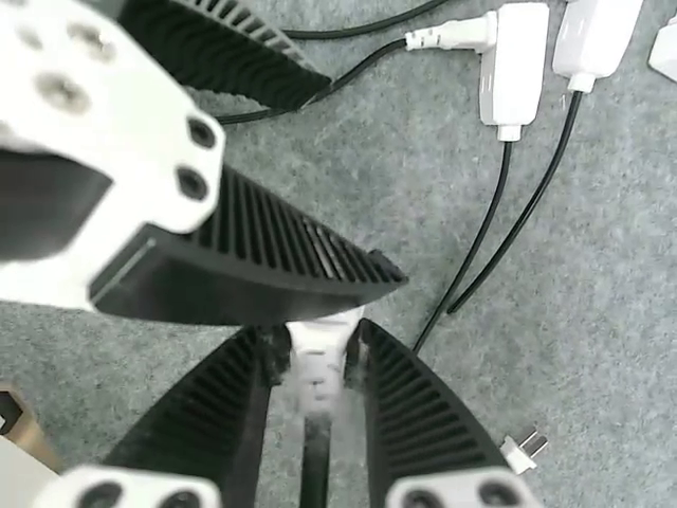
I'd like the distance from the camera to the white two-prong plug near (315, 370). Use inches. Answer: 4.8 inches
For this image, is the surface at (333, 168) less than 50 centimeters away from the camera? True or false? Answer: True
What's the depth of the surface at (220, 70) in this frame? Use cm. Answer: 10.4 centimeters
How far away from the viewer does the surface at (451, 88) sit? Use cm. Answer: 22.6 centimeters
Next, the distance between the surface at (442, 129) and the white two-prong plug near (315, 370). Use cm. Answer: 15.1 centimeters
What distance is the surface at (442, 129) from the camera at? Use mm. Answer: 231 millimeters
